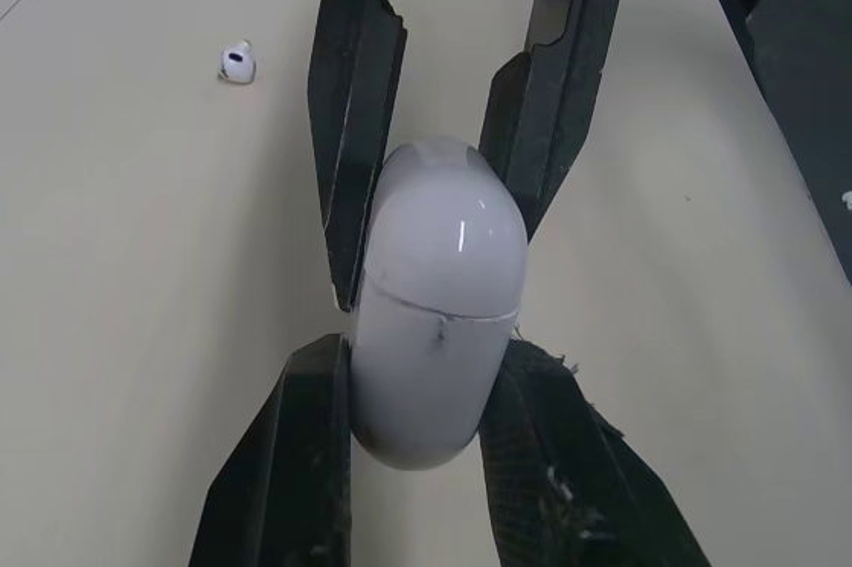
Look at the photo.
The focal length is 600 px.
Looking at the picture, what's the actual width of the case?
Answer: 19 millimetres
Please, the length of the case?
Answer: 45 millimetres
Compute the depth of the case in camera coordinates.
Answer: 69 millimetres
